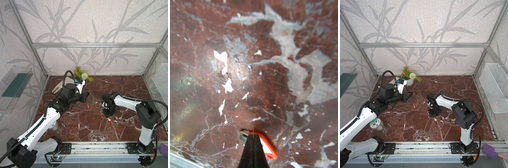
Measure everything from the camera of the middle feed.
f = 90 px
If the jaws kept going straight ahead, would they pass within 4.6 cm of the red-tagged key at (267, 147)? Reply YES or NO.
YES
